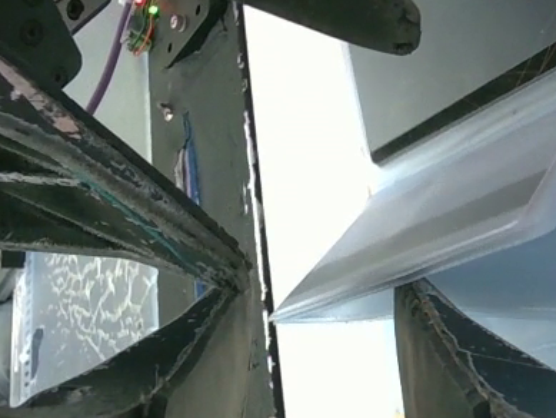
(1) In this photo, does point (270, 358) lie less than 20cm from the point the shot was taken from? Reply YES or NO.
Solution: NO
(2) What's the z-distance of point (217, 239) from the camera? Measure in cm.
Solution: It's 11.5cm away.
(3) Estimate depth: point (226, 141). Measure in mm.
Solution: It's 322mm away.
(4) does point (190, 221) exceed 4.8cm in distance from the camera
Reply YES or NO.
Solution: YES
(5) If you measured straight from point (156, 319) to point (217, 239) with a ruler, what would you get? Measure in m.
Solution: Close to 0.271m.
